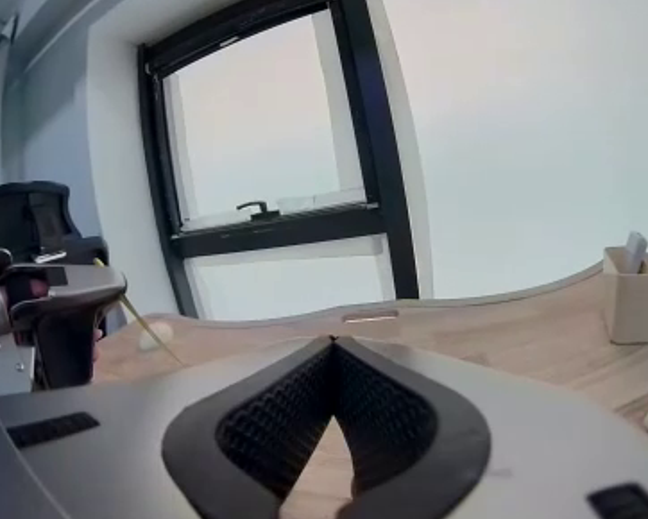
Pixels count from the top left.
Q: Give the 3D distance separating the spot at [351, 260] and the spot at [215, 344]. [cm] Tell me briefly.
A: Looks like 50.5 cm.
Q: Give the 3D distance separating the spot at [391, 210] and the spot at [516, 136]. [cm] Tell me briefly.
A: Looks like 47.0 cm.
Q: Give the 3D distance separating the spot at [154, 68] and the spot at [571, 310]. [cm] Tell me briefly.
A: Looks like 142.7 cm.
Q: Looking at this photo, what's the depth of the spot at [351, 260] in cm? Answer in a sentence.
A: I'd say 90.2 cm.
